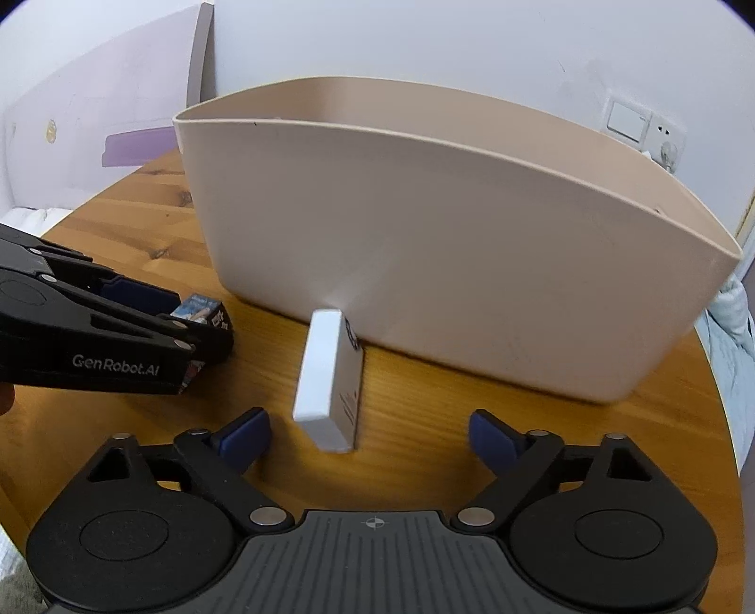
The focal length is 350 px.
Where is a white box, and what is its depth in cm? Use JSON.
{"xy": [326, 378], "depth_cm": 14.1}
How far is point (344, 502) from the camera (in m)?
0.14
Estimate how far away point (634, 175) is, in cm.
20.5
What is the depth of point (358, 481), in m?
0.14
